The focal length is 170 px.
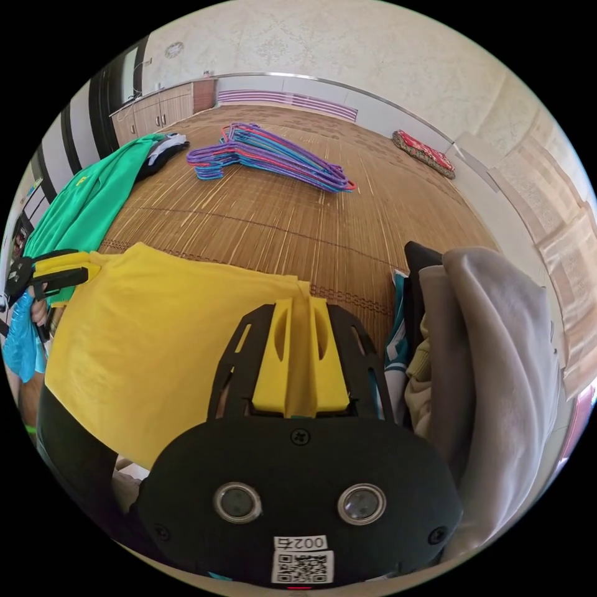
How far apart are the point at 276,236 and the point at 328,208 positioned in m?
0.131

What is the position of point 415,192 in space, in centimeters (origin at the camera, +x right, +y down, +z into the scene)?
(41.7, -39.3, 47.1)

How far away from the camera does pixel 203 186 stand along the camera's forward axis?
0.860 ft

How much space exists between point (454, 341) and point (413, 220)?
16.75 inches

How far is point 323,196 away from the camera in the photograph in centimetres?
31.4

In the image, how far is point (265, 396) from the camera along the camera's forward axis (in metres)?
0.061

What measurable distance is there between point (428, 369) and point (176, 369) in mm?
225

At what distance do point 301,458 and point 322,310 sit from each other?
79mm

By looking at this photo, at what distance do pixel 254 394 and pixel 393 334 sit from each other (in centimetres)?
20.1

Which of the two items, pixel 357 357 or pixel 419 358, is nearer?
pixel 357 357

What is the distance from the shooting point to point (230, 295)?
6.89 inches

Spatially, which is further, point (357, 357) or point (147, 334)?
point (147, 334)

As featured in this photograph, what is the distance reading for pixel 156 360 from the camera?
13.5cm

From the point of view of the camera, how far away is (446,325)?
84 millimetres

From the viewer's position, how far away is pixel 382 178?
0.442 meters

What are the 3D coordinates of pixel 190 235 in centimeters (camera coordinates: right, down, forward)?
(-15.5, -9.5, 21.0)

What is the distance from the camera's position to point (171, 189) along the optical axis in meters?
0.247

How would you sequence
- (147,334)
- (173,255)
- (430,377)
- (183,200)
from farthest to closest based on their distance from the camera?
(183,200), (173,255), (147,334), (430,377)

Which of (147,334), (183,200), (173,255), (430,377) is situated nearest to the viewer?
(430,377)

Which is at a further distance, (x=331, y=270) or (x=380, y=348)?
(x=331, y=270)

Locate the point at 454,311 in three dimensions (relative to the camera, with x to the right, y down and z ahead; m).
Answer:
(0.095, 0.005, 0.081)

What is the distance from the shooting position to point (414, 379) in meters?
0.116

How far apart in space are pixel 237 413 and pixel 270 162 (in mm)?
377
